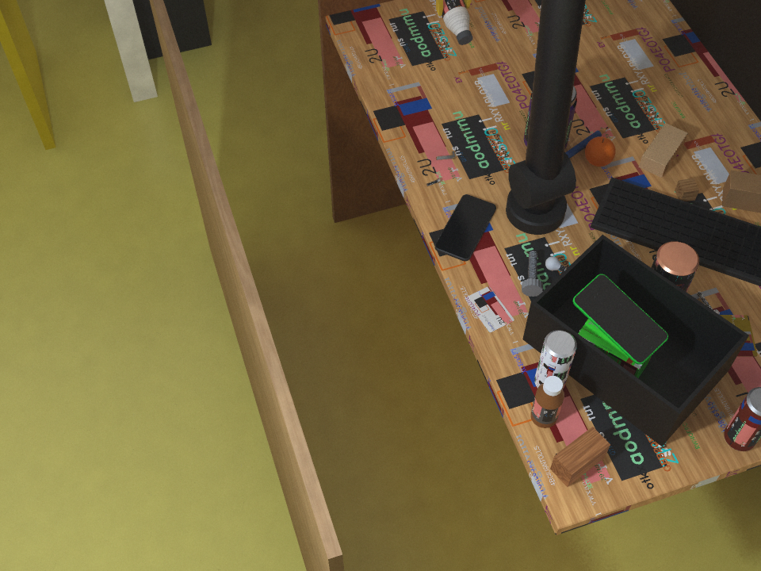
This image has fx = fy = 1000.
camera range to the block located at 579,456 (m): 1.60
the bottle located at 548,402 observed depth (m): 1.62
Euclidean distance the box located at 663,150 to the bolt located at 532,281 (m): 0.43
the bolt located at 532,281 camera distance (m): 1.81
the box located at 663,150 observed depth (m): 1.98
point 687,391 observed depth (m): 1.72
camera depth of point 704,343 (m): 1.73
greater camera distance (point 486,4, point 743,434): point 486,4
